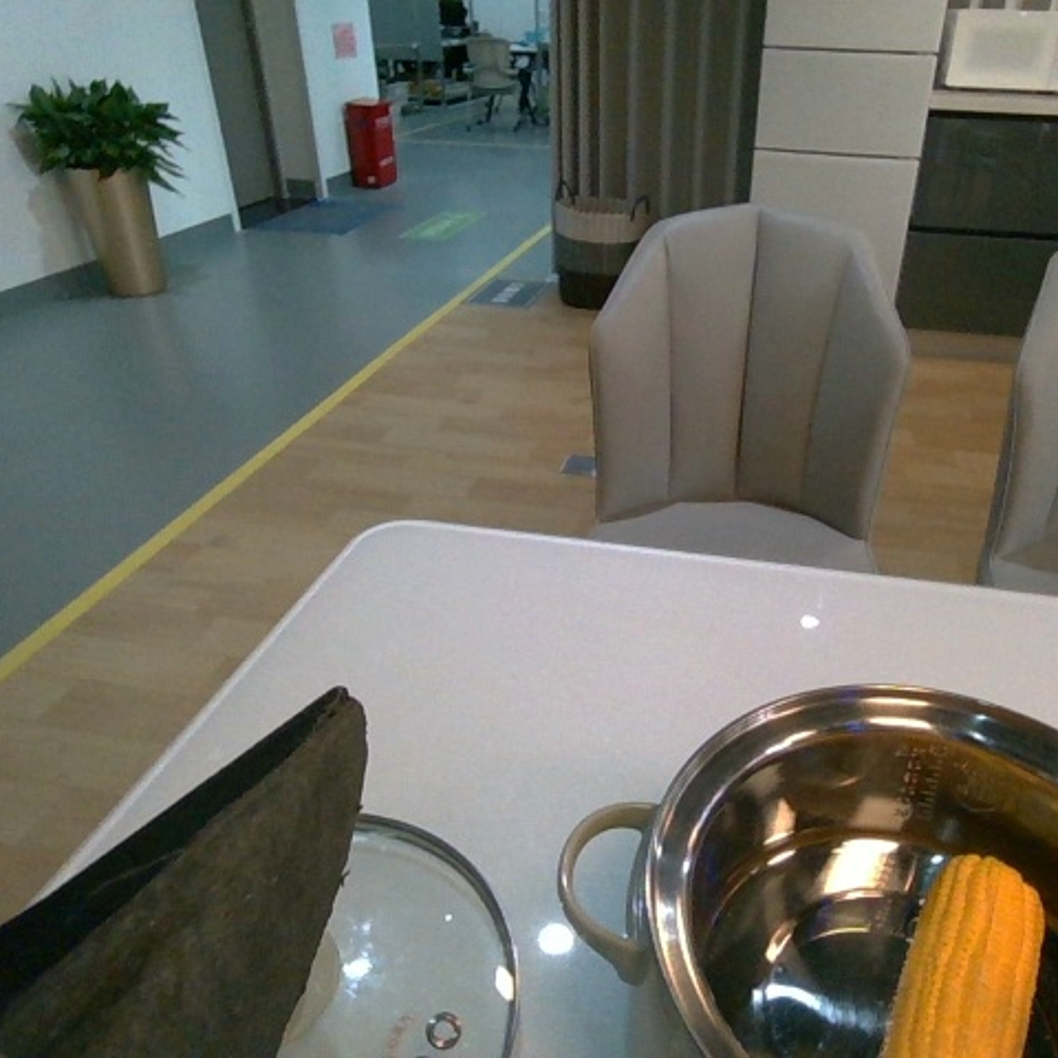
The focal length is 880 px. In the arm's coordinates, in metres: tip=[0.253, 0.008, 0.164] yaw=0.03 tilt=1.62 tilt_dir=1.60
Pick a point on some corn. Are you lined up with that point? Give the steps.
Corn: pixel (964, 997)
Where the gripper would land if it went straight down: below the image
Error right in the image ≈ 0.104 m
Error up in the image ≈ 0.108 m
Image right, in the arm's axes = (cos(yaw), sin(yaw)) = (cos(0.03), sin(0.03)) = (1.000, 0.030)
Image up, in the arm's axes = (-sin(yaw), cos(yaw)) = (-0.030, 1.000)
Move = error right × image right + error up × image up = 0.104 × (1.000, 0.030) + 0.108 × (-0.030, 1.000) = (0.101, 0.111) m
Target = tip + move = (0.253, 0.008) + (0.101, 0.111) = (0.354, 0.119) m
Length of the move = √(0.101² + 0.111²) = 0.150 m
Lined up (within 0.02 m)? 0.150 ≥ 0.02, so no
